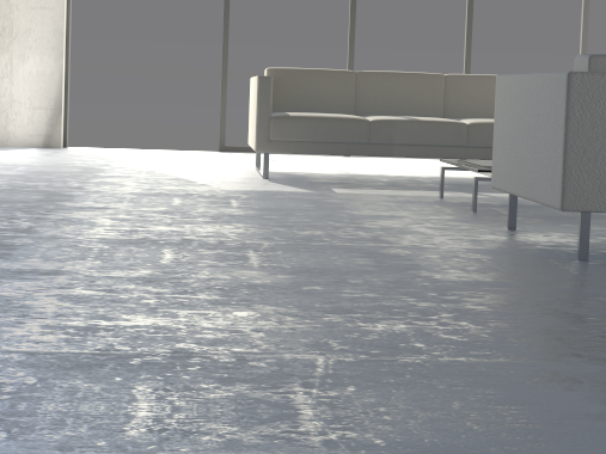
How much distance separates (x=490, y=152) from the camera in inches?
244

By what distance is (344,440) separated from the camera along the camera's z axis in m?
1.56

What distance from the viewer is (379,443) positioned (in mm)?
1548

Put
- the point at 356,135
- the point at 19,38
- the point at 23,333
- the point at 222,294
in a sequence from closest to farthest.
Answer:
the point at 23,333
the point at 222,294
the point at 356,135
the point at 19,38

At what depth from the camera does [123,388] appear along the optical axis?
69.1 inches

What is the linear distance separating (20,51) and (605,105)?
5.83 metres

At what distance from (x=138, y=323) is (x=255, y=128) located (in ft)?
12.9

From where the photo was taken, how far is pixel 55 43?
816 cm

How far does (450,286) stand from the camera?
2853 mm

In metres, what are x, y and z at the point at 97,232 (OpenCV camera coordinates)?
(-0.70, 0.02, 3.59)

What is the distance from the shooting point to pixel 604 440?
63.7 inches

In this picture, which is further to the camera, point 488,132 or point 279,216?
point 488,132

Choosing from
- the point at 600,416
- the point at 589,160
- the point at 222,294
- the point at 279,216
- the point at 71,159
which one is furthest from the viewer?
the point at 71,159

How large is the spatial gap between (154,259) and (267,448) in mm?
1626

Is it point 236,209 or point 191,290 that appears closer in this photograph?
point 191,290

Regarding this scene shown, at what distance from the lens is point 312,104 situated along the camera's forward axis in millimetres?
6639

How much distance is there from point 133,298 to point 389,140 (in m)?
3.77

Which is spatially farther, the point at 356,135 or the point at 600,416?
the point at 356,135

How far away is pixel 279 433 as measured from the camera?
157 centimetres

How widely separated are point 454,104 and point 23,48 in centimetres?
351

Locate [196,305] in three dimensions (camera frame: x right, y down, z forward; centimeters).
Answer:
(-25, 18, 245)

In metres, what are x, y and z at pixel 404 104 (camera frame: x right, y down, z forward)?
(0.64, -0.77, 6.70)

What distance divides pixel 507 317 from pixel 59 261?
126 centimetres
